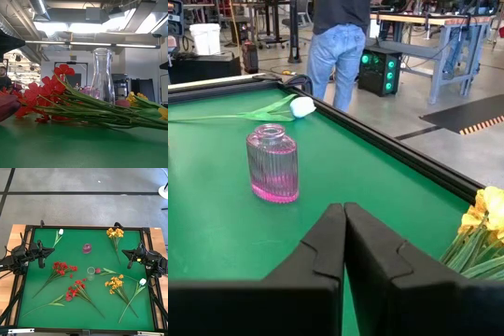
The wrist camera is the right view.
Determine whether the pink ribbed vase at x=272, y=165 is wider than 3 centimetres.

yes

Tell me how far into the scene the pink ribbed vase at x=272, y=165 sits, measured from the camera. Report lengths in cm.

34.0 centimetres

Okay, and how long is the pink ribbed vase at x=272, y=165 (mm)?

93 millimetres

